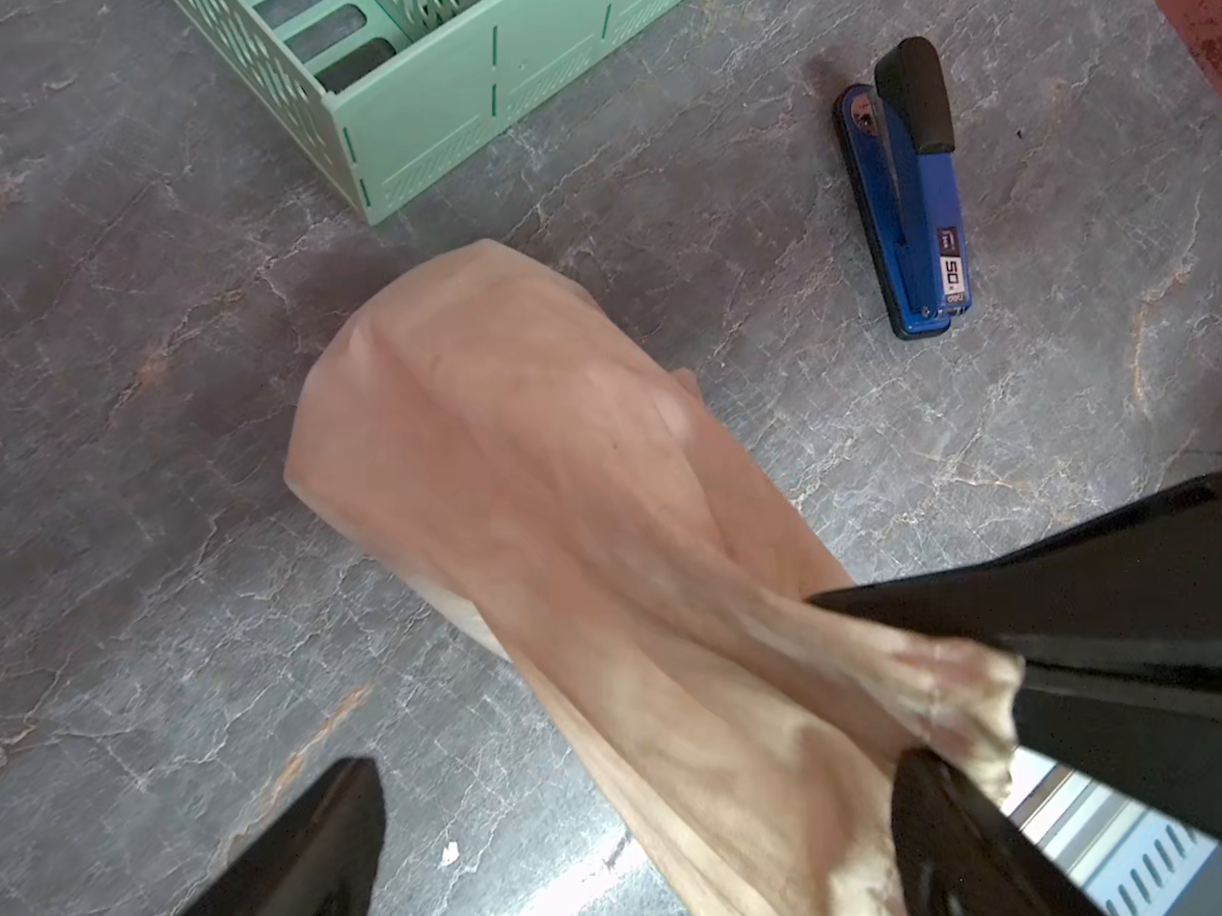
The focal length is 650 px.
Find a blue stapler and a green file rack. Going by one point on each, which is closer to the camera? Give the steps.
Blue stapler: pixel (906, 193), depth ≈ 37.3 cm
Green file rack: pixel (420, 64), depth ≈ 26.9 cm
Depths: 26.9 < 37.3
Closer to the camera: green file rack
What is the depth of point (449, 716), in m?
0.295
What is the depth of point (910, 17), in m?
0.447
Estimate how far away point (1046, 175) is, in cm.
44.5
